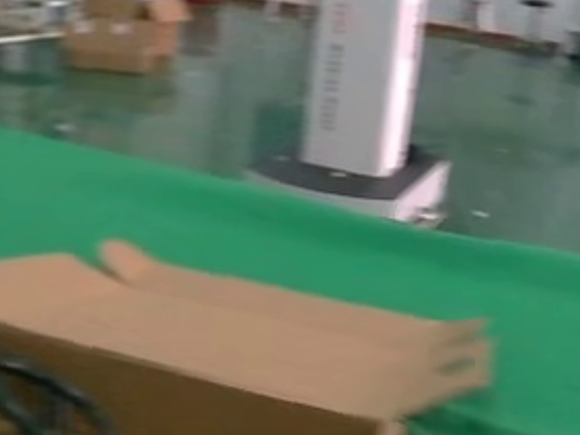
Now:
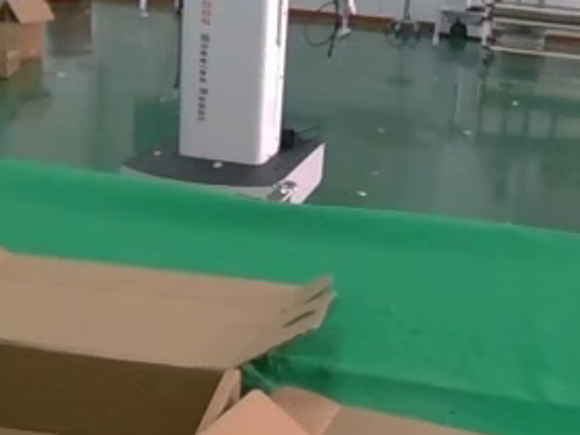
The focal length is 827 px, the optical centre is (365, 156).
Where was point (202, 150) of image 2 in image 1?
[326, 159]
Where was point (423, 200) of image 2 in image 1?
[542, 226]
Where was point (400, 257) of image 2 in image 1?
[552, 301]
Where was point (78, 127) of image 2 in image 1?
[204, 126]
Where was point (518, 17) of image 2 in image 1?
out of view
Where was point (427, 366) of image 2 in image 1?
out of view
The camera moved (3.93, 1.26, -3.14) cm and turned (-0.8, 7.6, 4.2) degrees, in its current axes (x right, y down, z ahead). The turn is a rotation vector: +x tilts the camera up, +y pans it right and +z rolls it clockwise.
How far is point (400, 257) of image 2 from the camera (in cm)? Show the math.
In image 1: (552, 301)
Lens distortion: small
Without the rotation = (552, 301) rotated by (0.8, -7.6, -4.2) degrees = (449, 276)
Parallax in x = 449 - 400 = 49 px
Pixels from centre = 449 - 365 = 84 px
Depth = (focal length * move right - pixels from centre * move ahead) / parallax = (827 * 3.93 - 84 * (-3.14)) / 49 = (3250.11 - (-263.76)) / 49 = 3513.87 / 49 = 71.7 cm
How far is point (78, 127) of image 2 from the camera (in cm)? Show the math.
In image 1: (204, 126)
Lens distortion: small
Without the rotation = (204, 126) rotated by (0.8, -7.6, -4.2) degrees = (84, 130)
Parallax in x = 84 - 78 = 6 px, too small to triangulate
Depth ~ 396.6 cm
